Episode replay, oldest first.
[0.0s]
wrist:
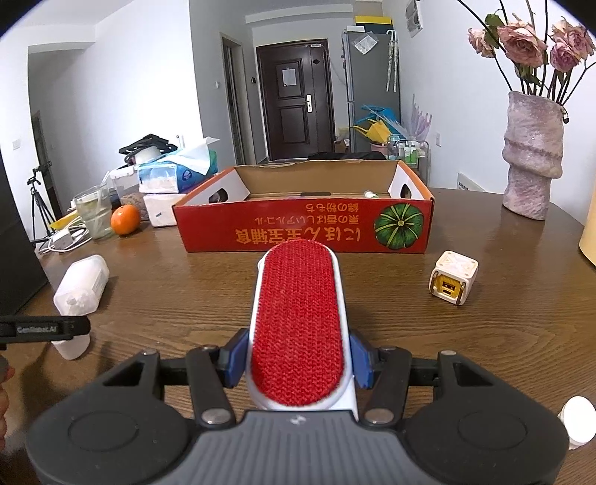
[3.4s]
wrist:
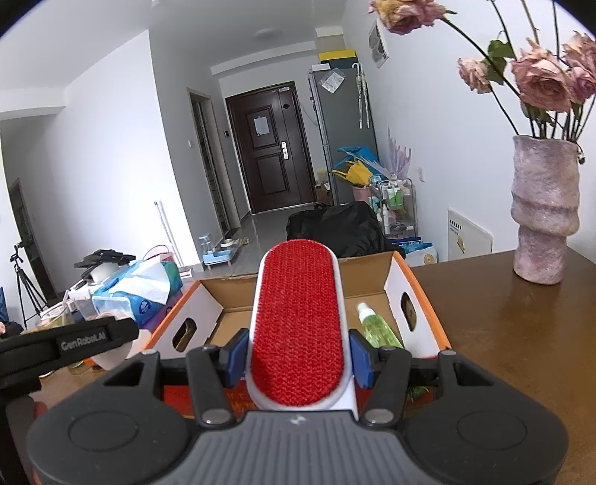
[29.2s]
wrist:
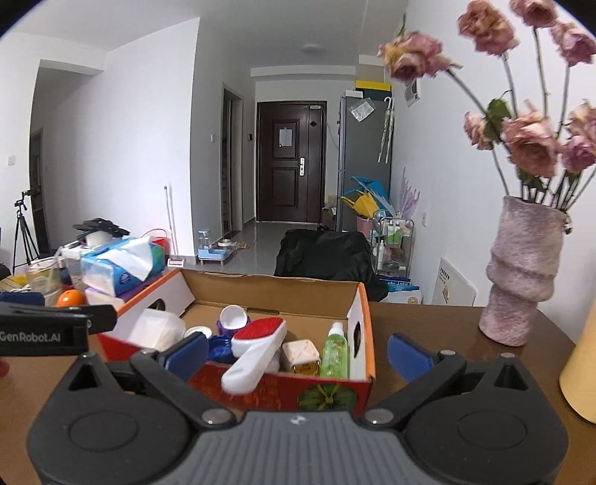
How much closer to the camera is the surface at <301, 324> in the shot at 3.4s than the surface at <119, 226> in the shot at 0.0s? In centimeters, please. 31.5cm
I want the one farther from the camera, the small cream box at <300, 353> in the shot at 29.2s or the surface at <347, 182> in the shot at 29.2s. the surface at <347, 182> in the shot at 29.2s
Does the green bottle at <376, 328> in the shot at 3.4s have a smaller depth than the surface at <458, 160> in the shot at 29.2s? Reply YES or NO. YES
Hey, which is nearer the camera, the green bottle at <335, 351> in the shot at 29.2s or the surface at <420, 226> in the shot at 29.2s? the green bottle at <335, 351> in the shot at 29.2s
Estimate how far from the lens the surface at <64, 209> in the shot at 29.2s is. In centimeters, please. 272.3cm
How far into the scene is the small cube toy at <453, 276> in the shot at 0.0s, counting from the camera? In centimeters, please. 22.7cm
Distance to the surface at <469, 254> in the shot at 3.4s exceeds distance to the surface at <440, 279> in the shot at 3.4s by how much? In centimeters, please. 66.9cm
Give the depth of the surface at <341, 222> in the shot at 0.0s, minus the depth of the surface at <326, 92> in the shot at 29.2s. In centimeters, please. -358.5cm
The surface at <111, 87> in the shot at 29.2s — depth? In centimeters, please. 212.4cm
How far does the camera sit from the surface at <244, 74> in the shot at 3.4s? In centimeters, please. 368.2cm
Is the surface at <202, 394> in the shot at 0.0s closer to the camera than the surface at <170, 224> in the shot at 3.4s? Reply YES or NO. YES
